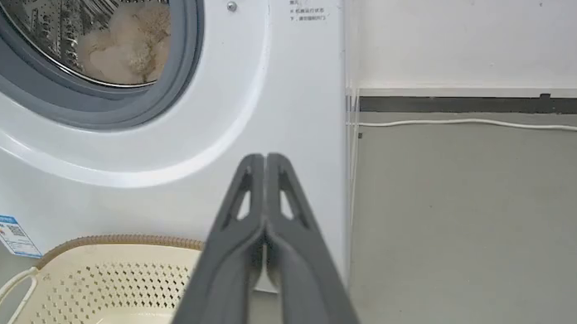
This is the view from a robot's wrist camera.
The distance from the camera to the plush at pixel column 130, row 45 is 617 mm.
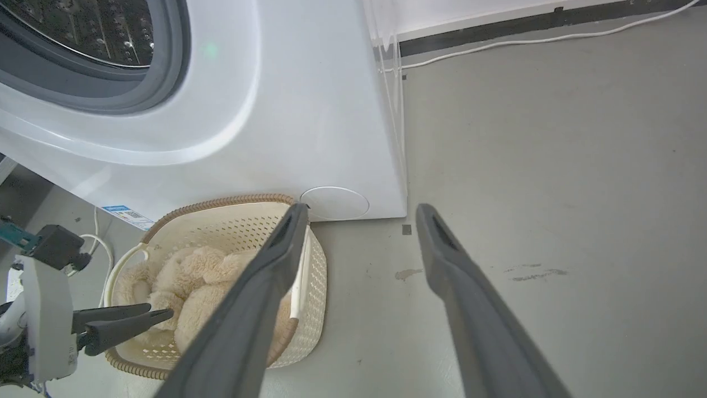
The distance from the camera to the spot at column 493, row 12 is 651 mm.
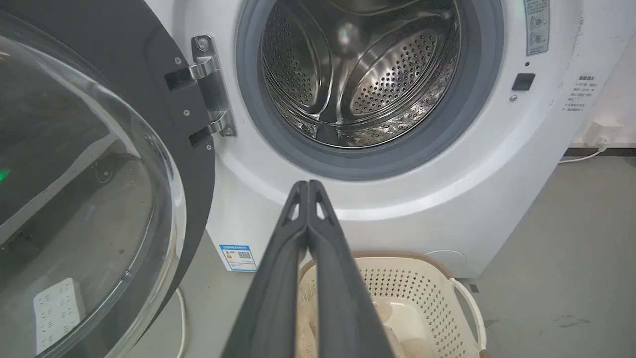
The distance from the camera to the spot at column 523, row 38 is 271 mm.
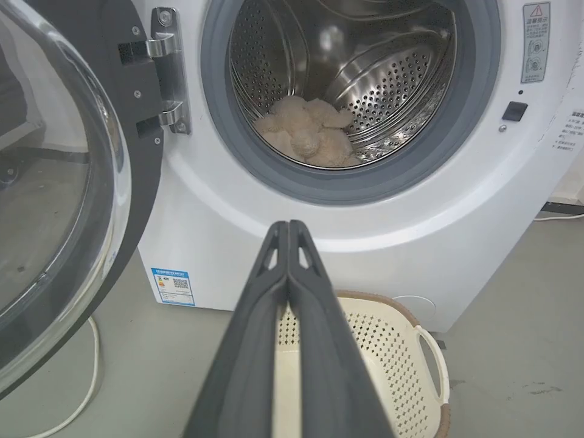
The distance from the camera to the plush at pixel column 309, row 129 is 574 mm.
